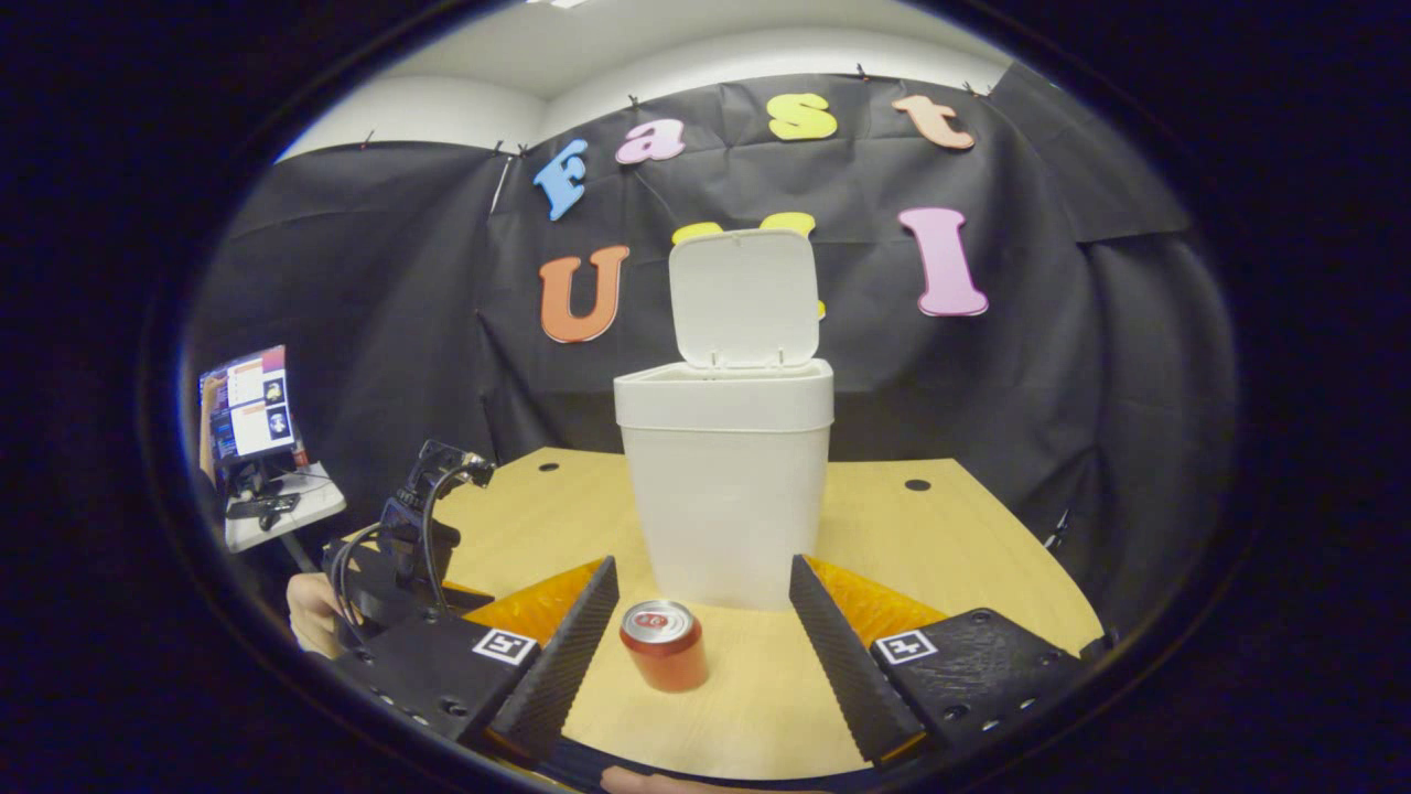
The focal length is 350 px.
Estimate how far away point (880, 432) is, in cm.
73.6
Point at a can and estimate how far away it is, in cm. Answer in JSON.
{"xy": [658, 632], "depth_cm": 19.9}
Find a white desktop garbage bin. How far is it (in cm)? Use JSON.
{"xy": [722, 411], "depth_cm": 26.9}
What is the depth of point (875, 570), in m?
0.372
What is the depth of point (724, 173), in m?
0.728
